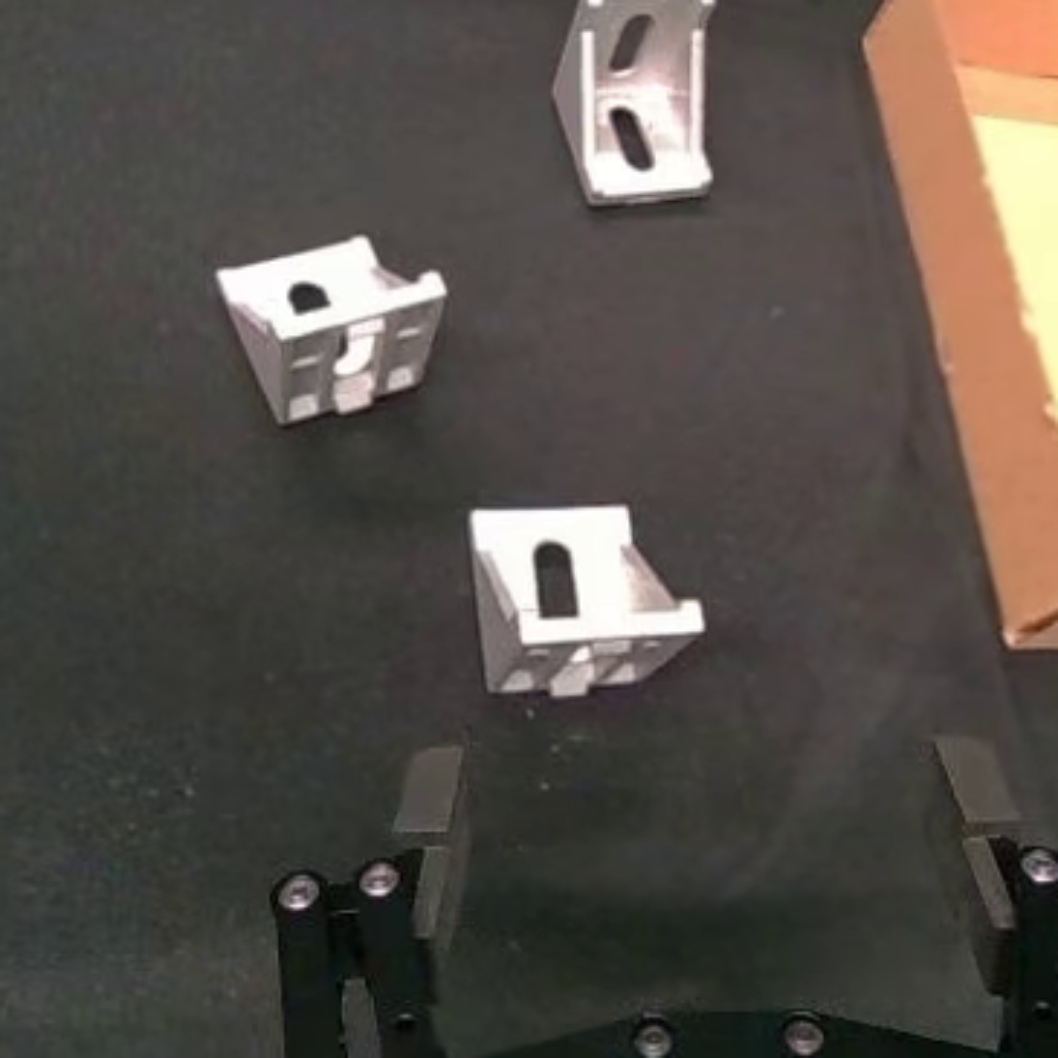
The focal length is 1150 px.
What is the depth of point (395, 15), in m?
0.32
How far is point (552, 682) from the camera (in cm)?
23.8
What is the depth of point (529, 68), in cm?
32.0
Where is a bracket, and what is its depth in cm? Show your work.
Pixel: (630, 73)
Edge pixels: (554, 91), (702, 93)
Size in the image = √((702 − 554)² + (93 − 91)²) = 148 px
True size ≈ 4.0 cm
Distance from the camera = focal length × true size / size in the image = 1150 × 4.0 / 148 = 31.1 cm
